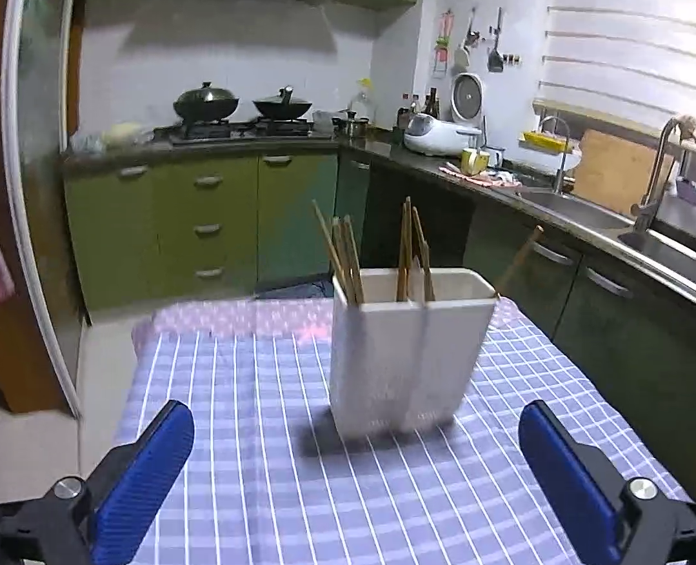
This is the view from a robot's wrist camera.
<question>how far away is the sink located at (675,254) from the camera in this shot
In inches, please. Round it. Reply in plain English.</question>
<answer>Depth: 34 inches.</answer>
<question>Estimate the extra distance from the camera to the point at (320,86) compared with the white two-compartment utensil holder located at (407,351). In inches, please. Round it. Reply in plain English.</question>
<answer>72 inches behind.</answer>
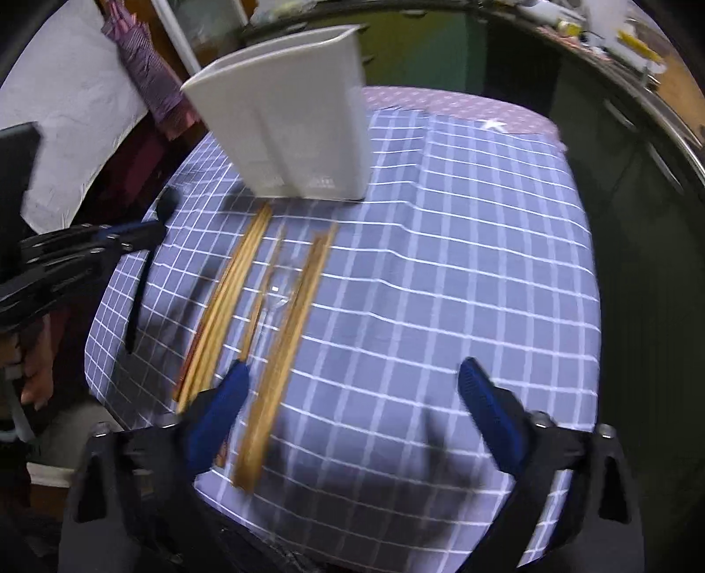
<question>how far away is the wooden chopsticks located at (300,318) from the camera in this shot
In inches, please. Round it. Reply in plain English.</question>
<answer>Depth: 9 inches.</answer>
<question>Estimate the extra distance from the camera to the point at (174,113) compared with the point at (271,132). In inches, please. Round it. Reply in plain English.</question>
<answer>27 inches behind.</answer>
